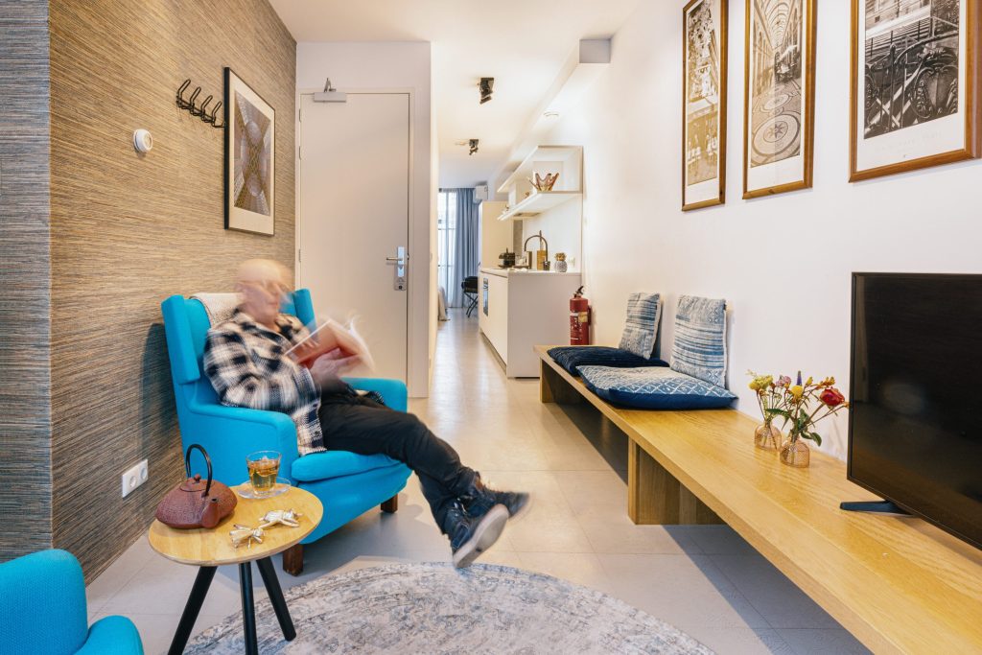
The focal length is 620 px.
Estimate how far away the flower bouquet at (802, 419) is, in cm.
200.2
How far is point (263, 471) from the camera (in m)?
1.635
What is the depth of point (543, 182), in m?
6.012
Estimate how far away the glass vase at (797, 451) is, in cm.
199.0
